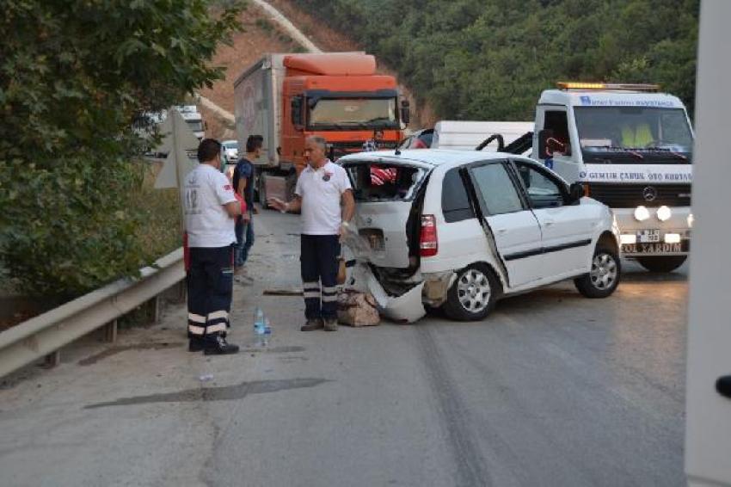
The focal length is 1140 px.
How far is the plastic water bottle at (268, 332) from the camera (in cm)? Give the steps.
Edge pixels: (268, 319), (266, 346)
Actual size ~ 25.4 cm
Size in pixels = sqrt((268 - 266)**2 + (346 - 319)**2) = 27 px
Depth = focal length * actual size / size in pixels = 1140 * 25.4 / 27 = 1072.4 cm
